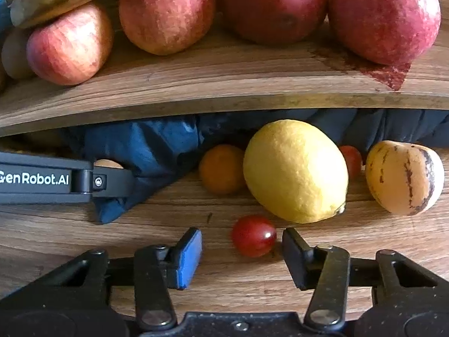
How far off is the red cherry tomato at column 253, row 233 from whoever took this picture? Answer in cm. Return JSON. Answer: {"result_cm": 15.8}
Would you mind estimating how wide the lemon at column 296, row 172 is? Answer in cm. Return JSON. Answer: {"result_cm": 5.9}
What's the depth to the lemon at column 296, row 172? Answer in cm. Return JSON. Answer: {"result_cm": 14.5}
